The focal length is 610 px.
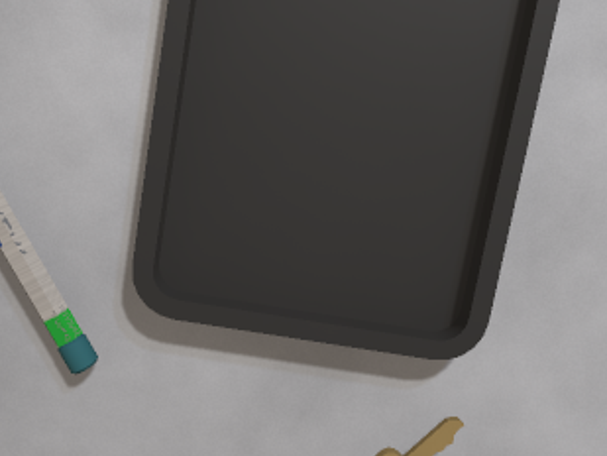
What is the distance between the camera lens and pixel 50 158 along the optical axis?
7.56 inches

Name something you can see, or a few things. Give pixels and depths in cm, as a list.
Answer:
- pencil (6, 230): 18.7 cm
- tray (360, 32): 18.6 cm

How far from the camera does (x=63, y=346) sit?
19.3cm

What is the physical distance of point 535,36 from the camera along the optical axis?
0.179m

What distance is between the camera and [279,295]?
0.199m

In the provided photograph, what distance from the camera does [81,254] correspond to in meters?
0.198

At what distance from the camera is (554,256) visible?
0.665 ft

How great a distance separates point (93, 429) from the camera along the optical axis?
8.19 inches

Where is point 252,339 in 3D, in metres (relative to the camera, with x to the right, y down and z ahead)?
(-0.017, 0.037, 0.204)

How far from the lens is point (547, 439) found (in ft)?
0.702

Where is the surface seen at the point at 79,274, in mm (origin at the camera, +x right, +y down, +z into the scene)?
(-73, 15, 199)
